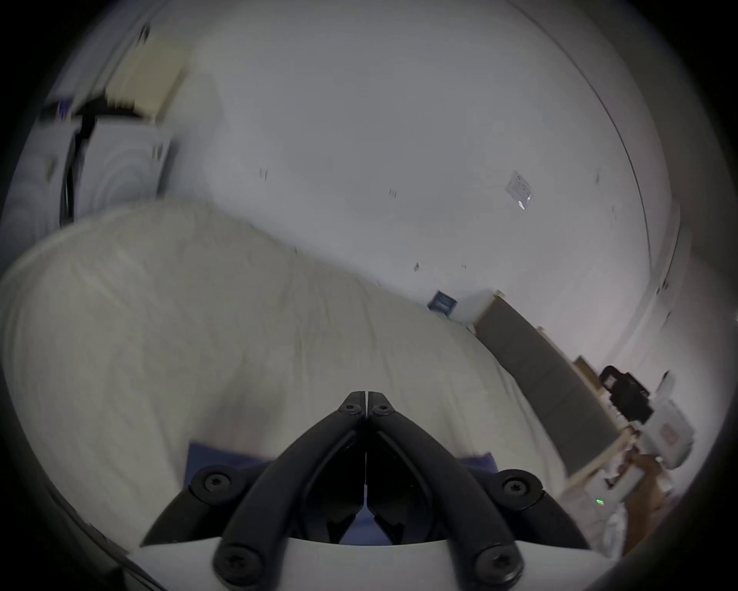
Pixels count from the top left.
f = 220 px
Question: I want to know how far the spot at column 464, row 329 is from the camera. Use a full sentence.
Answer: The distance from the camera to the spot at column 464, row 329 is 1.320 m.

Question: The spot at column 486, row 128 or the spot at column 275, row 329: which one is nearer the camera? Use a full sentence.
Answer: For the spot at column 486, row 128 versus the spot at column 275, row 329, closer to the camera is the spot at column 275, row 329.

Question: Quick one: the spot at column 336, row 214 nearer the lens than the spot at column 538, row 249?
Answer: Yes.

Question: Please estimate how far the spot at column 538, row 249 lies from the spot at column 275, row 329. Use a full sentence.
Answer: The 3D distance between the spot at column 538, row 249 and the spot at column 275, row 329 comes to 1.721 m.

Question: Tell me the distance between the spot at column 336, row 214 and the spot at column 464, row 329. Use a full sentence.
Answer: The direct distance between the spot at column 336, row 214 and the spot at column 464, row 329 works out to 1.037 m.

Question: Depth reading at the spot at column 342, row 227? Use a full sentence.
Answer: The camera sees the spot at column 342, row 227 at a depth of 1.102 m.

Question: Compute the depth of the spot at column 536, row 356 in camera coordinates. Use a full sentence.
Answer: In this image, the depth of the spot at column 536, row 356 is roughly 0.872 m.

